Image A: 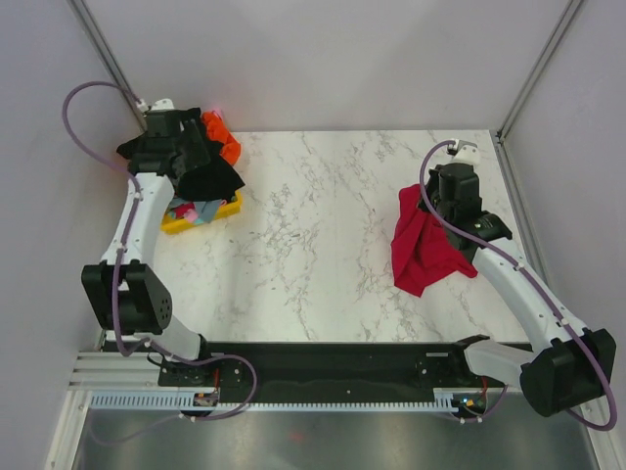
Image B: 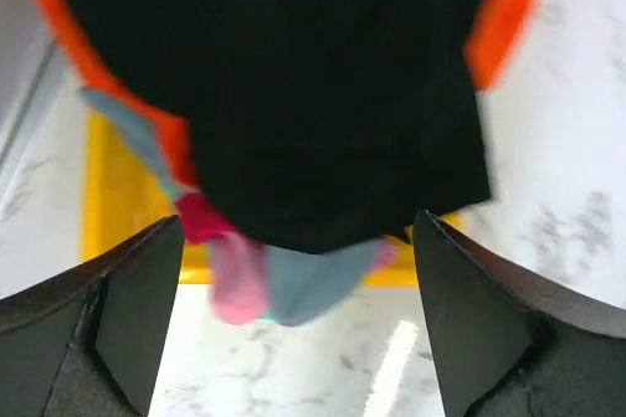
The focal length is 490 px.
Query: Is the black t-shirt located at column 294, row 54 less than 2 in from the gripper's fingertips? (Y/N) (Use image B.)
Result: N
